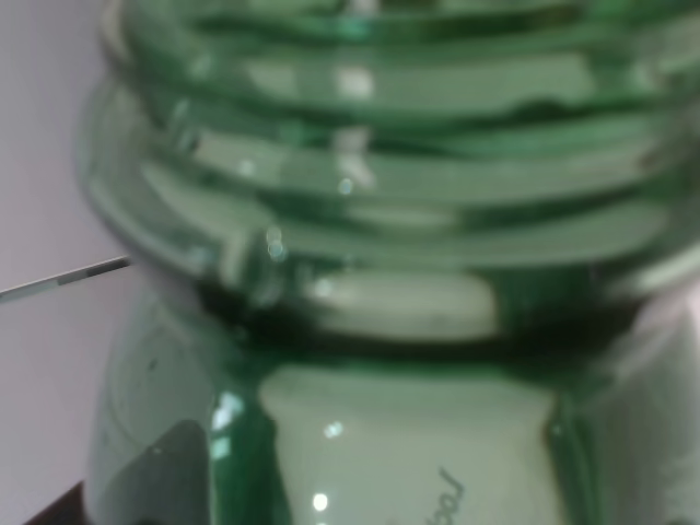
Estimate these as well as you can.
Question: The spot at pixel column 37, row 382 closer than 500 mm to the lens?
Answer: Yes.

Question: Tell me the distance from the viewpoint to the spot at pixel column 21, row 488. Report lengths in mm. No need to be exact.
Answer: 352 mm.

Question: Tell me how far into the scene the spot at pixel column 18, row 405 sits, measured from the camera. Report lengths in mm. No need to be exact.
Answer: 359 mm.

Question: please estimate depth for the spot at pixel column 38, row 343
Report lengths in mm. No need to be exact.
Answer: 364 mm.

